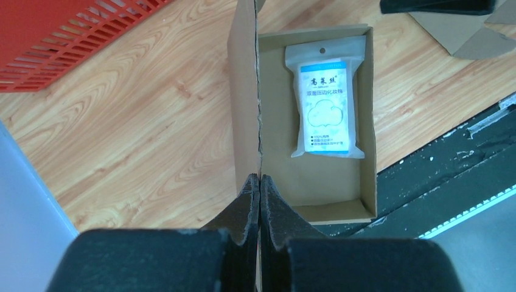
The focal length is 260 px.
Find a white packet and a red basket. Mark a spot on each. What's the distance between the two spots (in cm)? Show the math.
White packet: pixel (323, 62), depth ≈ 36.5 cm
Red basket: pixel (56, 31), depth ≈ 33.5 cm
Offset across the image ≈ 35.2 cm
Depth offset = 36.5 - 33.5 = 3.0 cm
Straight-line distance = √(offset across the image² + depth offset²) = √(35.2² + 3.0²) = 35.3 cm
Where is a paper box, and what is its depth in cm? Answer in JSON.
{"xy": [327, 185], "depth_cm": 41.8}
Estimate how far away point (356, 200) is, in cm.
41.5
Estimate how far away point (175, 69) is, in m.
0.43
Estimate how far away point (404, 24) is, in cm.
38.5
